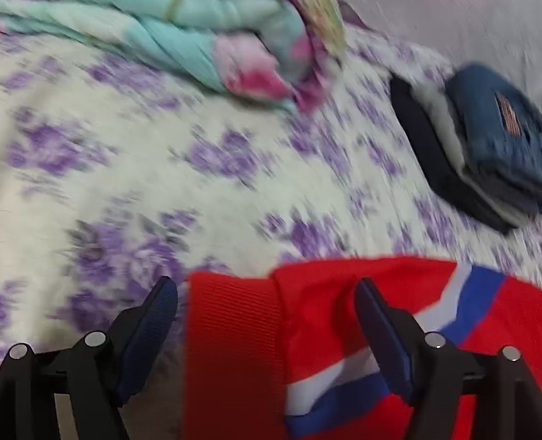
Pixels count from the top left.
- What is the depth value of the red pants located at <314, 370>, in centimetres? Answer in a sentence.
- Looking through the camera, the red pants located at <314, 370> is about 11.0 cm away.
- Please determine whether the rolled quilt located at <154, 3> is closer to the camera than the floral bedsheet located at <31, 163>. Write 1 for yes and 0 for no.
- 0
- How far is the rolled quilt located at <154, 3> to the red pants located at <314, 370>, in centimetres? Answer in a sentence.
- The direct distance between the rolled quilt located at <154, 3> and the red pants located at <314, 370> works out to 24.7 cm.
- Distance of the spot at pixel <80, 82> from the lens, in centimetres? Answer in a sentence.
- Looking through the camera, the spot at pixel <80, 82> is about 14.2 cm away.
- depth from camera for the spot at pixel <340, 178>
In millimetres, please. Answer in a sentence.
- The spot at pixel <340, 178> appears at a camera distance of 195 mm.
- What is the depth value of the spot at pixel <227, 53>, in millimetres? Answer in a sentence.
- The camera is separated from the spot at pixel <227, 53> by 171 mm.
